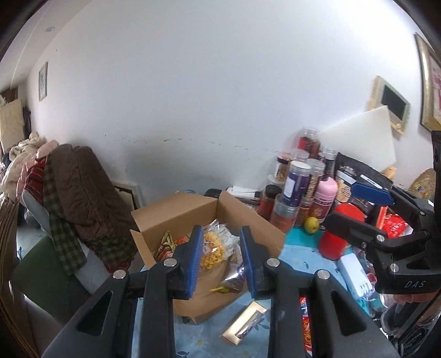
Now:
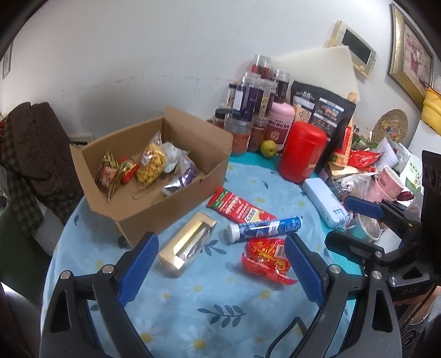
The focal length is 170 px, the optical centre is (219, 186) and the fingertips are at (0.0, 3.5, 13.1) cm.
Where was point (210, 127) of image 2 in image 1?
[264, 221]
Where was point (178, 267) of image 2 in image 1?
[236, 344]
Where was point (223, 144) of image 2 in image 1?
[275, 240]
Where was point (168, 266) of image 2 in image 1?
[228, 343]
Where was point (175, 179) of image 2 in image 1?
[233, 269]
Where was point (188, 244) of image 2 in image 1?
[244, 326]
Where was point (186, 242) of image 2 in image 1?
[242, 326]
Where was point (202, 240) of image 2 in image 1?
[254, 322]
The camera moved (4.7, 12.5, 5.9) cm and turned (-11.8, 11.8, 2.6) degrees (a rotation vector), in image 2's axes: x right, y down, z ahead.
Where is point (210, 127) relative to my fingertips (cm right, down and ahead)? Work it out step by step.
Match in image 1: (264, 221)
Lens distortion: too large to triangulate
Depth ~ 33.5 cm
Right of the camera ~ -2.0 cm
Down from the camera ~ -12.3 cm
Offset = (right, down, depth) - fingertips = (-2.0, -12.3, 33.5) - (0.0, 3.5, 13.1) = (-2.0, -15.8, 20.4) cm
If I closed now, would that point be between the fingertips? no
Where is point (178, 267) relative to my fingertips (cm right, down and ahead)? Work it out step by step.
Match in image 1: (236, 344)
Lens distortion: too large to triangulate
Depth ~ 19.7 cm
Right of the camera ~ -5.4 cm
Down from the camera ~ 10.6 cm
Offset = (right, down, depth) - fingertips = (-5.4, 10.6, 19.7) - (0.0, 3.5, 13.1) = (-5.4, 7.1, 6.6) cm
If I closed now, would that point be between the fingertips? no
